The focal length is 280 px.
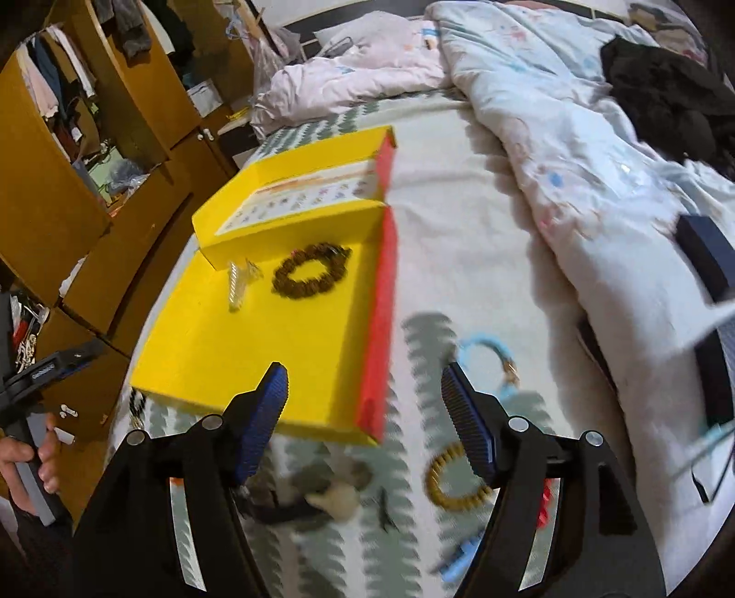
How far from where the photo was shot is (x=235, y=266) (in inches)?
14.86

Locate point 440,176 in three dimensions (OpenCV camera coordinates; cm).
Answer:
(11.8, -18.2, 39.5)

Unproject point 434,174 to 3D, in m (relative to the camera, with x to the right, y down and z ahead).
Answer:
(0.109, -0.187, 0.399)

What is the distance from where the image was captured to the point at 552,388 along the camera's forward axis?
8.04 inches

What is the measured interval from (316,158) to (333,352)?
1.417 feet

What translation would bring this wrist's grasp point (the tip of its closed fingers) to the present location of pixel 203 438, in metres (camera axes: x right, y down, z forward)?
(-0.046, 0.004, -0.065)

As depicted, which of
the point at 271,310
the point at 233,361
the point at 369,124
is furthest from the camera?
the point at 369,124

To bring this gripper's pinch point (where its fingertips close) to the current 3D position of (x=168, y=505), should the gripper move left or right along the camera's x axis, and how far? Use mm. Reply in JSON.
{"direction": "left", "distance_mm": 57}

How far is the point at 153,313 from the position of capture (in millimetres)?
457

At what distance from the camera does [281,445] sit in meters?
0.234

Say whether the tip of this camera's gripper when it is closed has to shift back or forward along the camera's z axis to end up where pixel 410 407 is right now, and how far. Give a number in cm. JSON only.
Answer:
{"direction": "forward", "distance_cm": 9.5}

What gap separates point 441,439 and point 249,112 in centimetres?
177.7

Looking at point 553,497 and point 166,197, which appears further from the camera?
point 166,197

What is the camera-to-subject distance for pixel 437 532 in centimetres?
15.7

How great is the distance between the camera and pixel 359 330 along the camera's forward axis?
11.15 inches

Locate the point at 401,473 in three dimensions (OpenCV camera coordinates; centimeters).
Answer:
(3.0, 14.1, 19.5)

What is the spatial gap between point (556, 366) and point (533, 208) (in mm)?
193

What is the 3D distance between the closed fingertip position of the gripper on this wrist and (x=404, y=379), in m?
0.122

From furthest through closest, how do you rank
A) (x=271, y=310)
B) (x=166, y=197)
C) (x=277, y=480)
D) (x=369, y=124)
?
(x=166, y=197) → (x=369, y=124) → (x=271, y=310) → (x=277, y=480)

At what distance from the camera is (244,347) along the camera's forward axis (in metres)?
0.316

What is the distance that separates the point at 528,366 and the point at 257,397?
9.07 inches

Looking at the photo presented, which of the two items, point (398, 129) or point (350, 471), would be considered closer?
point (350, 471)

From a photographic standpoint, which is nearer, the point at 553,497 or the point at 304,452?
the point at 553,497

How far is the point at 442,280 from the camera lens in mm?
300

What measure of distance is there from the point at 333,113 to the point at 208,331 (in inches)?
28.07

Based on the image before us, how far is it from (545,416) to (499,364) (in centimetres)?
6.6

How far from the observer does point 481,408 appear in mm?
80
